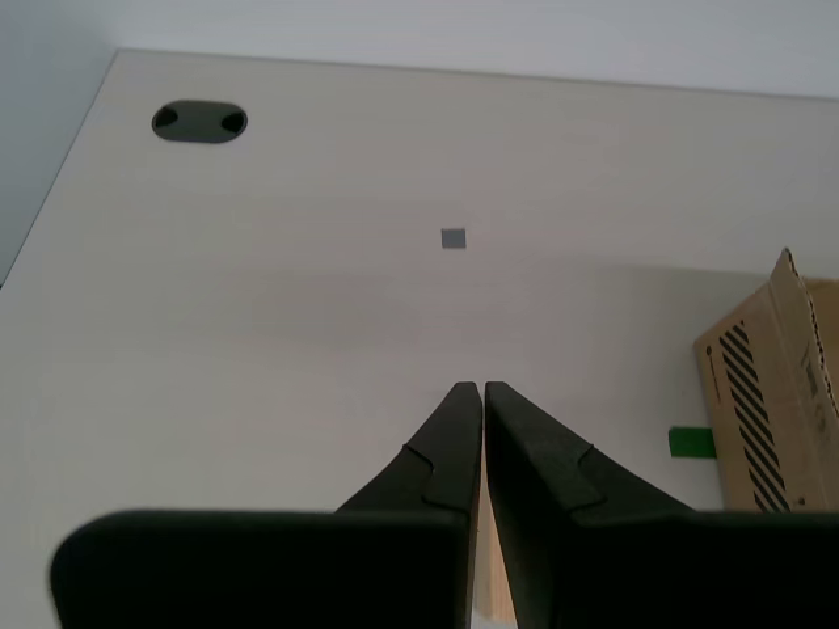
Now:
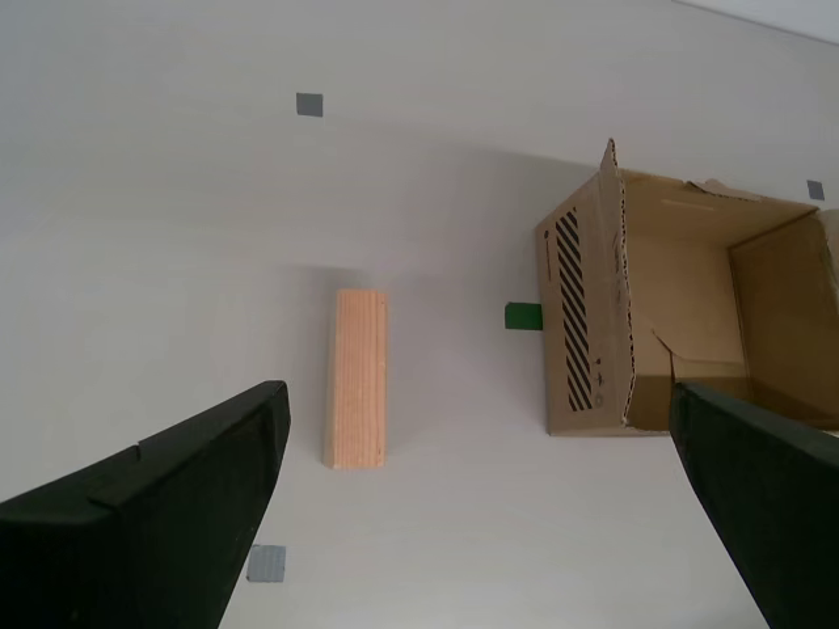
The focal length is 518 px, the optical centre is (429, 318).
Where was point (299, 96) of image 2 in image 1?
[444, 232]
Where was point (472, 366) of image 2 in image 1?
hidden
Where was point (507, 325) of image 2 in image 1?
[673, 453]
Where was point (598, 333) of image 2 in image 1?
[796, 469]
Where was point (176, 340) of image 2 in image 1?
[332, 469]
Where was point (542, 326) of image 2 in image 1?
[715, 454]
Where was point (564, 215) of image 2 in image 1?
[729, 329]
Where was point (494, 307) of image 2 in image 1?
[656, 433]
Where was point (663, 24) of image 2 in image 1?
[813, 122]
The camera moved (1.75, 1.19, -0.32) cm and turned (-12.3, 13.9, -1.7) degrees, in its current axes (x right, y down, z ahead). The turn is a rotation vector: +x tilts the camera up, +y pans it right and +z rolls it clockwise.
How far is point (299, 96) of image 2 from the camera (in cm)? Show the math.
Match in image 1: (444, 232)
Lens distortion: small
Without the rotation = (444, 232) rotated by (12.3, -13.9, 1.7) degrees = (318, 106)
Disparity in x = 318 - 299 = 19 px
Pixels from centre = 318 - 429 = -111 px
Depth = (focal length * move right - pixels from centre * move ahead) / disparity = (518 * 1.75 - (-111) * (-0.32)) / 19 = (906.5 - 35.52) / 19 = 870.98 / 19 = 45.8 cm
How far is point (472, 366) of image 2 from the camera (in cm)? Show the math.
Match in image 1: hidden, so can't triangulate
Depth: about 43.7 cm
